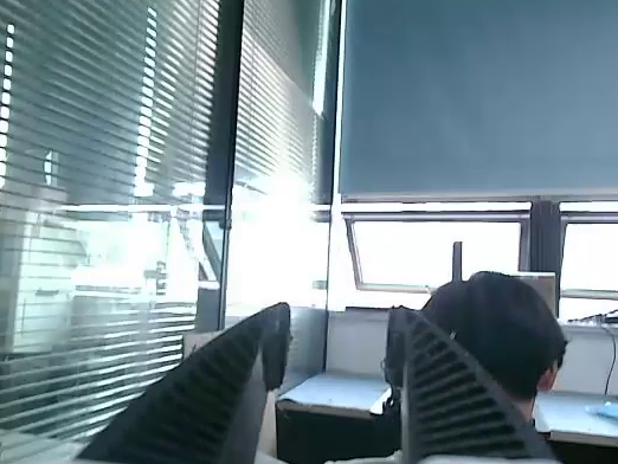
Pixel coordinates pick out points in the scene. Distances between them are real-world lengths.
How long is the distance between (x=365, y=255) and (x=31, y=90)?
1.545 metres

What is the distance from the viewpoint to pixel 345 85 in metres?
2.201

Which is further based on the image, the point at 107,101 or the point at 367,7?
the point at 367,7

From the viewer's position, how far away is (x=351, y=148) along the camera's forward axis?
7.159 ft

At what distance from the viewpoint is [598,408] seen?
163.9 centimetres

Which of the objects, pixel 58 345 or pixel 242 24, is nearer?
pixel 58 345

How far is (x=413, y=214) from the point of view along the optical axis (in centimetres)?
215.8

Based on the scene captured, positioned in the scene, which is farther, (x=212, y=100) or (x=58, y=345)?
(x=212, y=100)

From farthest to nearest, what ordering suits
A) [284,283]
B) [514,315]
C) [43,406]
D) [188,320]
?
[284,283] > [188,320] > [43,406] > [514,315]

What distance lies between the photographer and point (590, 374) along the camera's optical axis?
1.961 meters

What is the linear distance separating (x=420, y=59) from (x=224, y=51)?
981mm

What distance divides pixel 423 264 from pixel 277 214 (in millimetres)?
749

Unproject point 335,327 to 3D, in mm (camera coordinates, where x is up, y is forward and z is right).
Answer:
(-376, 2095, 105)

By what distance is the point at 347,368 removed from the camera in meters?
2.057

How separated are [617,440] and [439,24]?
5.139 feet

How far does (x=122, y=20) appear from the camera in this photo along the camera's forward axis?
108.5cm

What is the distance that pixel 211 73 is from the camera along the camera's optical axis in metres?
1.360

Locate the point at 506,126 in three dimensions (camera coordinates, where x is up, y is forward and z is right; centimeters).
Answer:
(40.1, 199.9, 74.7)

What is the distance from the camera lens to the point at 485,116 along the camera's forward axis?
2.022 m

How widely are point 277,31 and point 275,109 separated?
24.5cm

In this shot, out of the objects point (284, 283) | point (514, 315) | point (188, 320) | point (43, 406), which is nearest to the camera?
point (514, 315)

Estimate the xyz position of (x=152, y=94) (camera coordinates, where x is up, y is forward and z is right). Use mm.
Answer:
(296, 1166, -336)

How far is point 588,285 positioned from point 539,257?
0.235m
